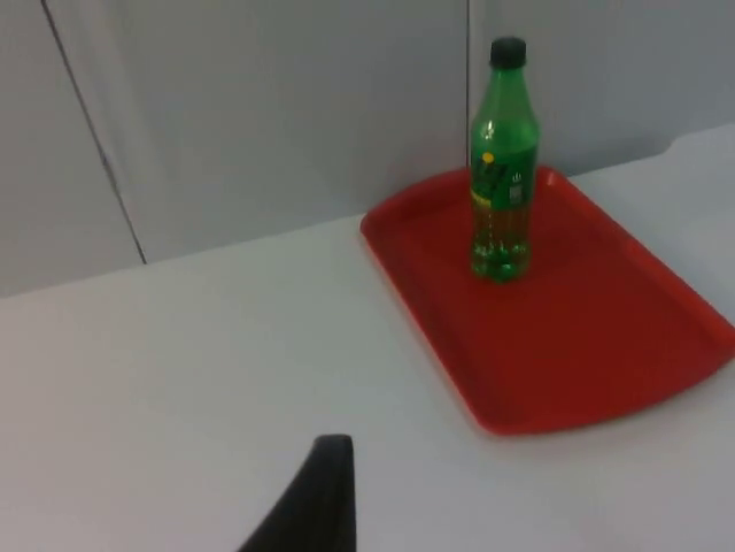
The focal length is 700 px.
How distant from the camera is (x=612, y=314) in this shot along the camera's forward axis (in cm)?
68.2

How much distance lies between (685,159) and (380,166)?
0.383m

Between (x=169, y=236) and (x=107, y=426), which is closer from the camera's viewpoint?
(x=107, y=426)

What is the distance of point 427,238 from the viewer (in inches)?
31.30

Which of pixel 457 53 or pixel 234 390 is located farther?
pixel 457 53

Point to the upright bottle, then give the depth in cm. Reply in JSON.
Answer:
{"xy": [504, 161], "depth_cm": 63.1}

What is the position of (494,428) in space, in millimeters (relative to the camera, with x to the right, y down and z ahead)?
(101, 115, 580)

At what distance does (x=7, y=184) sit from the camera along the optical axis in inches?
27.91

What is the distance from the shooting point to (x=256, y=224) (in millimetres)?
816

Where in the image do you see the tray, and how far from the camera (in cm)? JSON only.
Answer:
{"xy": [574, 334], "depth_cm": 66.6}

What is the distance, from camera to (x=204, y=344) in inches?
27.62

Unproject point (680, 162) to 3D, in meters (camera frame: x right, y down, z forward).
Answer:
(0.379, -0.154, 0.874)

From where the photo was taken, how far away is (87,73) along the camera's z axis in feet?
2.172

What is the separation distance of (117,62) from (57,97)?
66mm

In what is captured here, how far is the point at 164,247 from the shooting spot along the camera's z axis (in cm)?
80.0

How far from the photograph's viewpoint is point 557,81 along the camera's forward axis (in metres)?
0.808

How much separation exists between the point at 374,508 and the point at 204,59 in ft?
1.463

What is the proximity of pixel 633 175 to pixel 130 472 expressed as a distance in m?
0.654

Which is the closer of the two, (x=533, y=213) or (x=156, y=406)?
(x=156, y=406)
